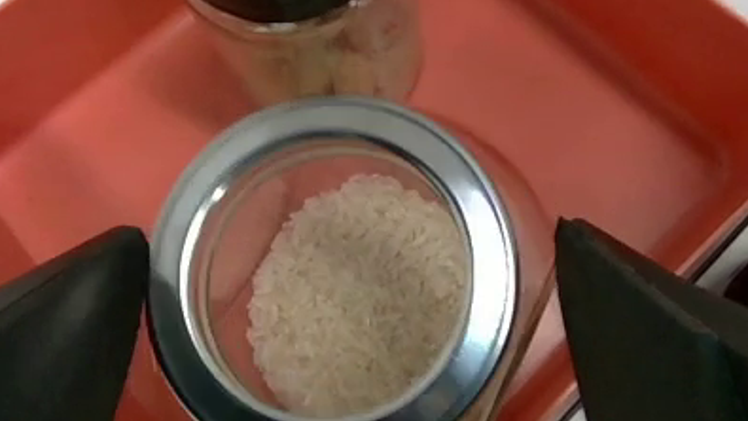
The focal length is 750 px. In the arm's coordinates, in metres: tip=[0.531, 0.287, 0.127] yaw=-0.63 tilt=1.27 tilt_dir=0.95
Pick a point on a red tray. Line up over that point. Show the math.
Red tray: pixel (648, 112)
Going straight down, the gripper lands at: (379, 317)
Error right in the image ≈ 0.091 m
Error up in the image ≈ 0.064 m
Image right, in the arm's axes = (cos(yaw), sin(yaw)) = (cos(-0.63), sin(-0.63)) = (0.808, -0.589)
Image up, in the arm's axes = (-sin(yaw), cos(yaw)) = (0.589, 0.808)
Move = error right · image right + error up · image up = 0.091 · (0.808, -0.589) + 0.064 · (0.589, 0.808) = (0.111, -0.002) m
New position = tip + move = (0.531, 0.287) + (0.111, -0.002) = (0.642, 0.285) m
Length of the move = √(0.111² + (-0.002)²) = 0.111 m
Lined up to begin with (within 0.02 m)? 0.111 ≥ 0.02, so no
